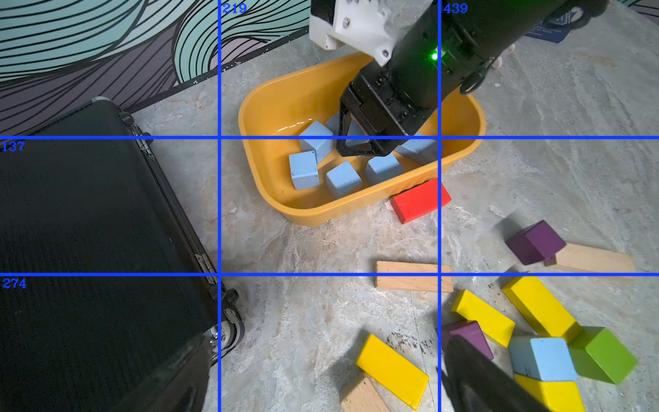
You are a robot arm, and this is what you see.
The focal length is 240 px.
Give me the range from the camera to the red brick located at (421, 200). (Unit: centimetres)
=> 27.1 cm.
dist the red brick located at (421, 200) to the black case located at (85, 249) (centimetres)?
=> It's about 32.6 cm.
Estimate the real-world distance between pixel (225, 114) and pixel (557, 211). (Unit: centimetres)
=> About 44.0 cm, straight-line.
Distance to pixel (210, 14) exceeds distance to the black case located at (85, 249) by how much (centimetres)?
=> About 14.7 cm.
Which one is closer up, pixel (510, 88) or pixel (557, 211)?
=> Pixel (557, 211) is nearer.
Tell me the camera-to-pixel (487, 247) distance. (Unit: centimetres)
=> The depth is 26.5 cm.
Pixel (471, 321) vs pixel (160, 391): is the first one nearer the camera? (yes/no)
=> no
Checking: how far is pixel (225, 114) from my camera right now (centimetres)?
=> That's 34.1 cm.
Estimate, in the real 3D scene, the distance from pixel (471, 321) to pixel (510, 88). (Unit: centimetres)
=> About 32.5 cm apart.
